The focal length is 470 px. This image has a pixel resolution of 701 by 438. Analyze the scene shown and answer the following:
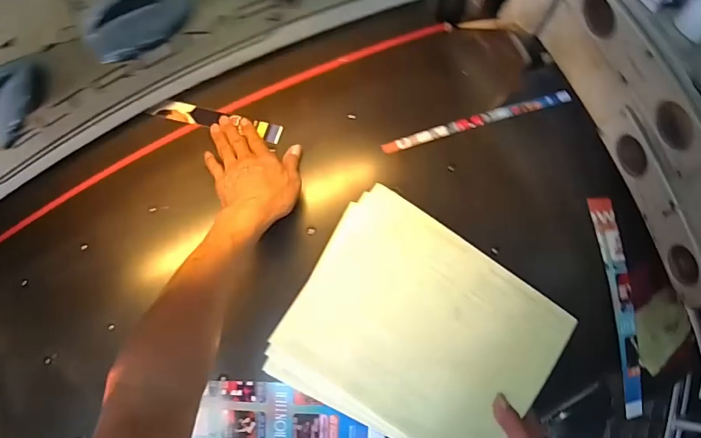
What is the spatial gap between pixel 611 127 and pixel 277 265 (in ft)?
1.532

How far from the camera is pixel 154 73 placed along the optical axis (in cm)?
21.4

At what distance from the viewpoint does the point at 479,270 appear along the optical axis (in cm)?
50.7

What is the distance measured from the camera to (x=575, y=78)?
519 mm

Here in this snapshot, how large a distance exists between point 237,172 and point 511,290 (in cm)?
34.0

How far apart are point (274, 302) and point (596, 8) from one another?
1.780 feet

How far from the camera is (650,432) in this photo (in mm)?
1288

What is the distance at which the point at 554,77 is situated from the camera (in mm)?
645

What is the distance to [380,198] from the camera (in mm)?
533

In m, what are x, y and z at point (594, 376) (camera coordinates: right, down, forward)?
(0.793, 0.469, 1.296)

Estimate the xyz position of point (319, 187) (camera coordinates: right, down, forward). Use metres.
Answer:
(-0.040, -0.041, 0.613)

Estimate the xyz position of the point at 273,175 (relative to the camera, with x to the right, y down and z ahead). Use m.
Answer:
(-0.087, -0.051, 0.532)

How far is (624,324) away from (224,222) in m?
0.525

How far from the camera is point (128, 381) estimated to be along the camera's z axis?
0.309 meters

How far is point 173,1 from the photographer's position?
0.551 ft

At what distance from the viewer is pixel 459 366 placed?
47.6 cm
